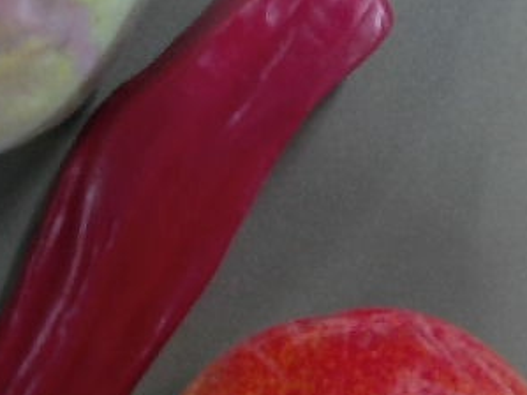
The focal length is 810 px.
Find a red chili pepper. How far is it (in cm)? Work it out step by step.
Pixel: (163, 175)
Endpoints: (109, 97), (248, 209)
Apparent span = √((248 − 109)² + (209 − 97)²) = 179 px
Physical span ≈ 3.6 cm
Depth = focal length × physical span / apparent span = 810 × 3.6 / 179 = 16.3 cm
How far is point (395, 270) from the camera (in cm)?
19.6
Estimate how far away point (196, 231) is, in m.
0.162
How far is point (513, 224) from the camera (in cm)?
20.1
